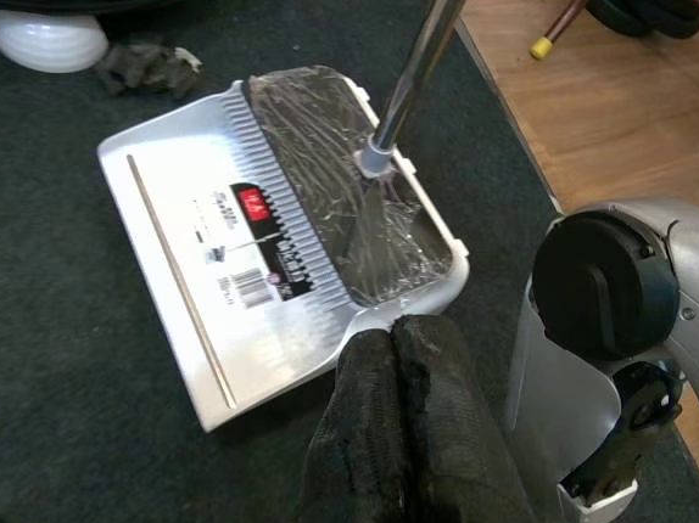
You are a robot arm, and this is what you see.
Of the spot at pixel (132, 180) and the spot at pixel (320, 11), the one with the larger depth is the spot at pixel (320, 11).
The real-world distance between the spot at pixel (91, 322) and the spot at pixel (670, 31) is approximately 42.8in.
From the spot at pixel (251, 254) to the spot at pixel (106, 129) it is 7.2in.
The distance of the spot at pixel (90, 254) from the spot at pixel (320, 11) is about 15.9in.
Seen from the camera, the spot at pixel (106, 129) lies at a depth of 18.1in.
Of the spot at pixel (91, 322) and the spot at pixel (670, 31), the one in front from the camera's view is the spot at pixel (91, 322).
From where the picture was taken, the spot at pixel (251, 254) is about 16.8in away.
The spot at pixel (90, 254) lies at roughly 16.4in from the camera.
